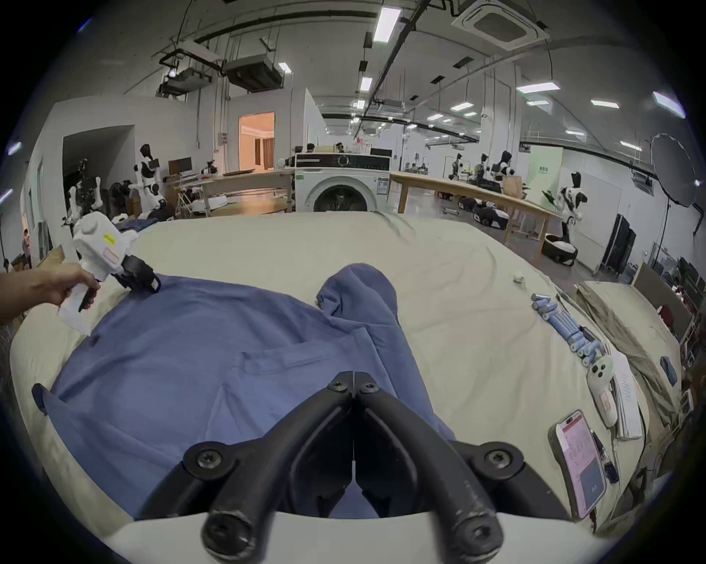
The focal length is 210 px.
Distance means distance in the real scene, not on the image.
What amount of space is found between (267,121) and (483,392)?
23.424ft

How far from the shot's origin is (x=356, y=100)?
5.803 metres

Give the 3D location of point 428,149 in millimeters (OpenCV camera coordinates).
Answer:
(2748, -4826, 6308)

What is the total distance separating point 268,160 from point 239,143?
3.712ft

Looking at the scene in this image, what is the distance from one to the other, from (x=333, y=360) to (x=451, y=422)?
150 millimetres

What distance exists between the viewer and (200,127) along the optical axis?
3584mm

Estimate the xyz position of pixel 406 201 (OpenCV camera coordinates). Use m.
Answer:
(0.365, -0.548, 1.321)

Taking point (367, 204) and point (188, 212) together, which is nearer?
point (367, 204)

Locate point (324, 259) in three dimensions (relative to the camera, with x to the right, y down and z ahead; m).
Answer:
(-0.064, -0.051, 0.464)

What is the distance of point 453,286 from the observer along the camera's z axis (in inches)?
15.73

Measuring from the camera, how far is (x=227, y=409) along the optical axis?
0.537 ft

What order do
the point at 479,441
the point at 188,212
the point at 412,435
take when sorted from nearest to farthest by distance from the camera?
the point at 412,435 → the point at 479,441 → the point at 188,212

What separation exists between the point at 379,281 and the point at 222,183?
149.7 centimetres

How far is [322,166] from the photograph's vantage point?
1.127 m

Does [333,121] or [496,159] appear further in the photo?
[333,121]

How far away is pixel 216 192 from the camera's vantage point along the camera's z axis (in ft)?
4.165

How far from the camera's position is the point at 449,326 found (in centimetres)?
29.9

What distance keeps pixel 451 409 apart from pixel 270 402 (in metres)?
0.194

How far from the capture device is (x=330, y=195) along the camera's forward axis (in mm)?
1259

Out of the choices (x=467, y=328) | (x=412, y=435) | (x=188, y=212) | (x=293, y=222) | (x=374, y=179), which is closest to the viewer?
(x=412, y=435)

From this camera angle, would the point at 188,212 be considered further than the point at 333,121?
No

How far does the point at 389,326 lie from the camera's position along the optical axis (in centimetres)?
25.7

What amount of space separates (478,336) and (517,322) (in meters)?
0.118
